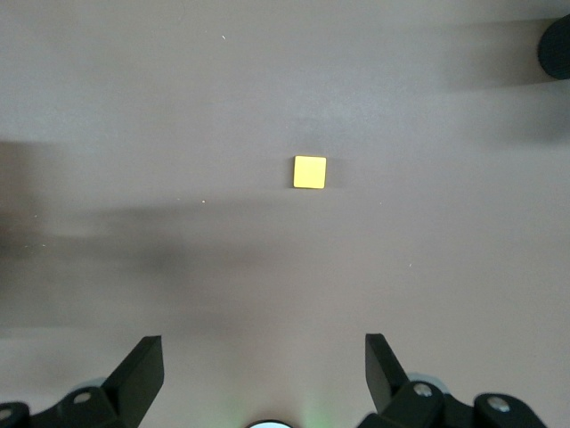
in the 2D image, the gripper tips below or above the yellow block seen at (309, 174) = below
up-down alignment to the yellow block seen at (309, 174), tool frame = up: 8.0 cm
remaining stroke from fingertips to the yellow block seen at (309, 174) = 40.4 cm
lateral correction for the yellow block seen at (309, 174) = right
